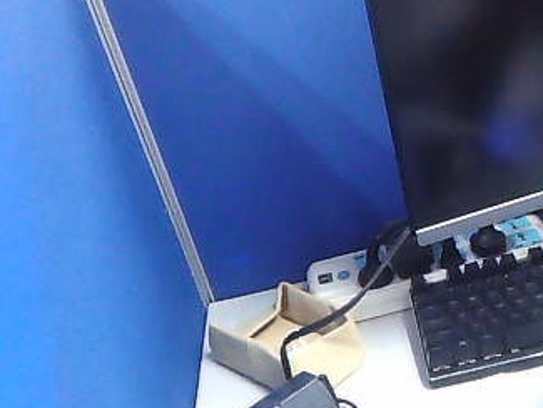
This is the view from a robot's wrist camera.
distant one of the surface at (42,154), the surface at (345,387) - The surface at (345,387)
Euclidean distance the surface at (121,270) to the surface at (42,154) - 5.4 in
distance camera to the surface at (17,318) - 17.3 in
distance camera to the surface at (121,270) - 25.0 in
closer one (the surface at (219,181), the surface at (304,368)) - The surface at (304,368)
measured depth of the surface at (527,367) - 26.0 in
